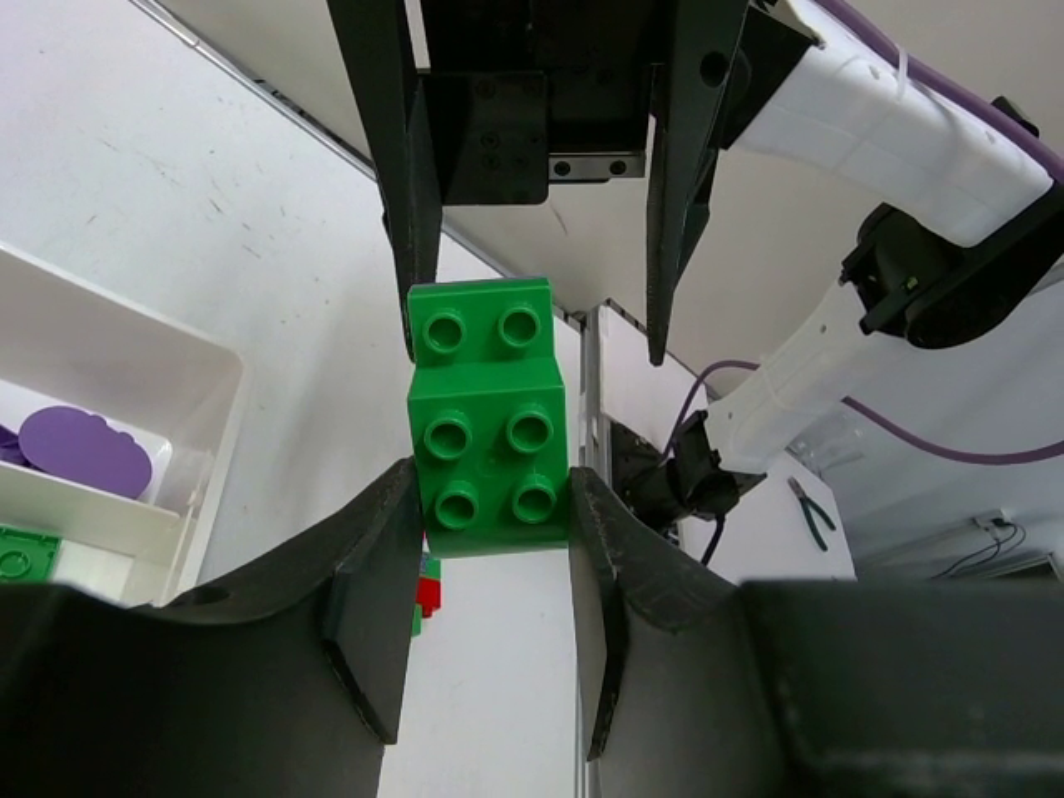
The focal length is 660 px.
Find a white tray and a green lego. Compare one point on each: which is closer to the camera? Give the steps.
White tray: pixel (78, 348), depth: about 34.0 cm
Green lego: pixel (486, 403), depth: about 13.1 cm
Comparison: 13.1 < 34.0
Answer: green lego
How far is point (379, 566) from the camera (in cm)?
10.1
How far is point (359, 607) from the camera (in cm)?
9.0
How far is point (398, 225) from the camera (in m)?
0.187
